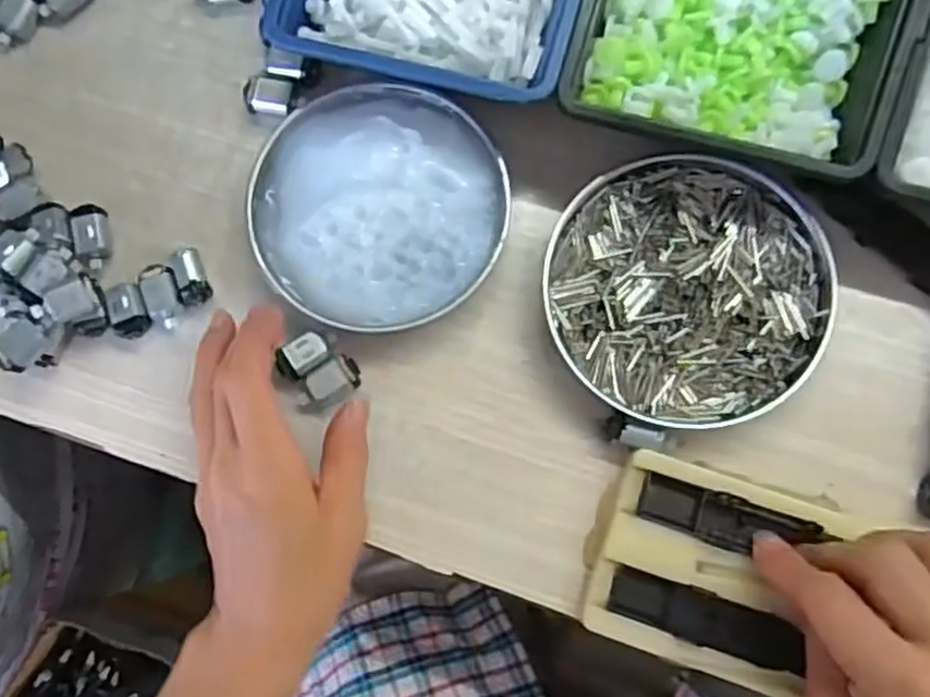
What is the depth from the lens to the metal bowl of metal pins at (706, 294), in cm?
37.3
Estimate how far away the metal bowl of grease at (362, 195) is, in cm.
39.1
